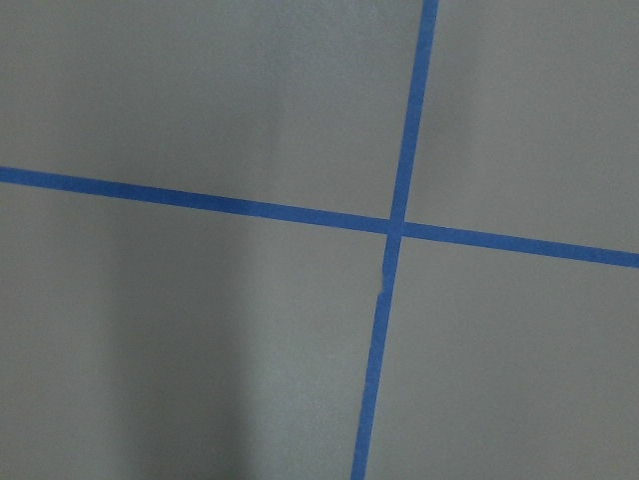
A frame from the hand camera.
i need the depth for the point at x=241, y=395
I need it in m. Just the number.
0.315
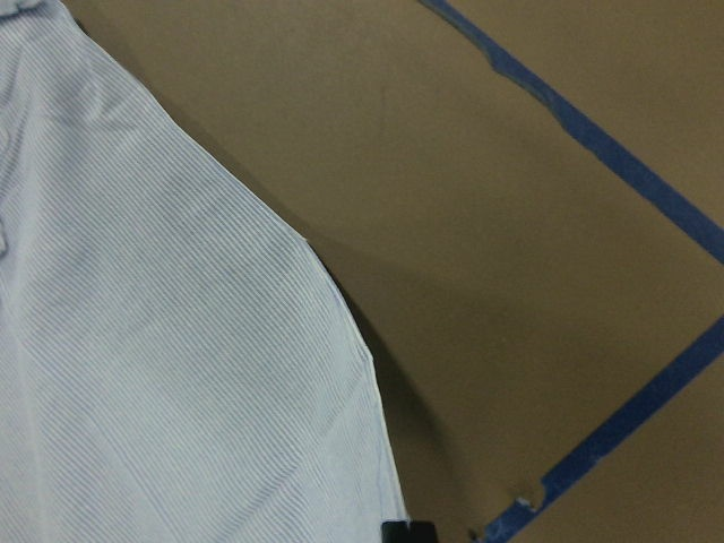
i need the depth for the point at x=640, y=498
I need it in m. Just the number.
0.225
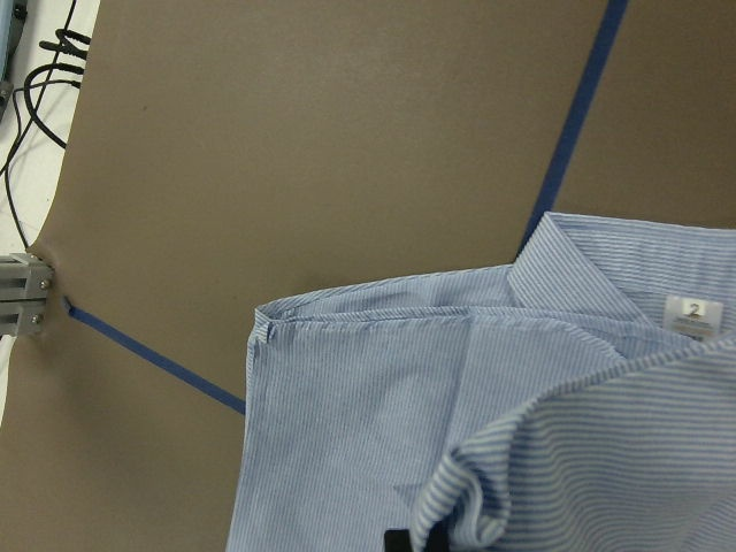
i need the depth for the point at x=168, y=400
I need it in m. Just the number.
0.423
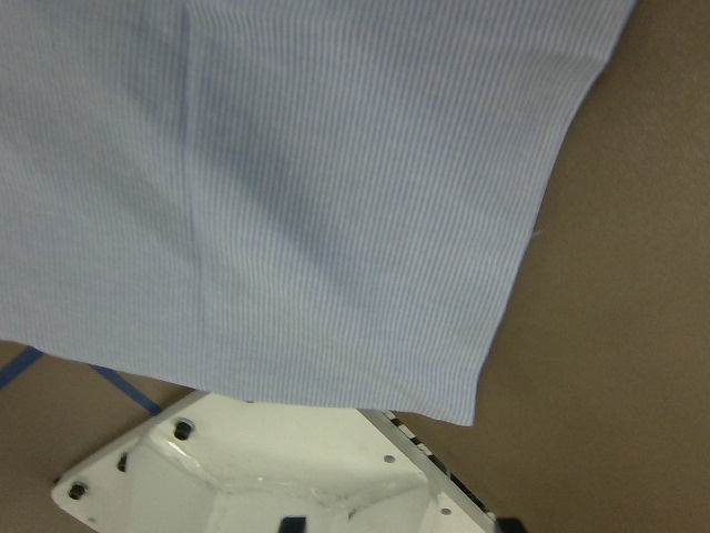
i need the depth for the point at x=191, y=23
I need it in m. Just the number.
0.156
